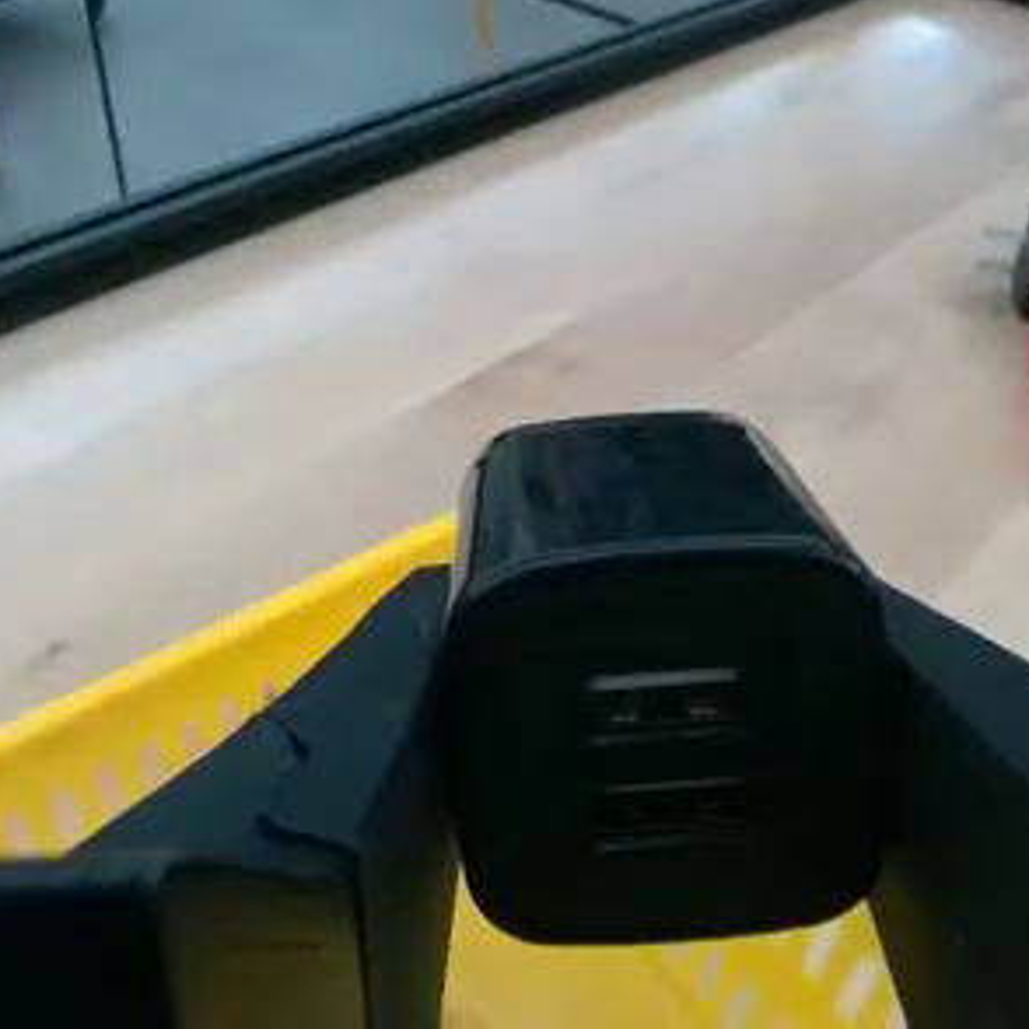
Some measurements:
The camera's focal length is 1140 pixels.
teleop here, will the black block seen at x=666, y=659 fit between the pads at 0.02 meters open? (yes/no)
No
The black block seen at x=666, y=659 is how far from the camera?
Around 3.2 inches.
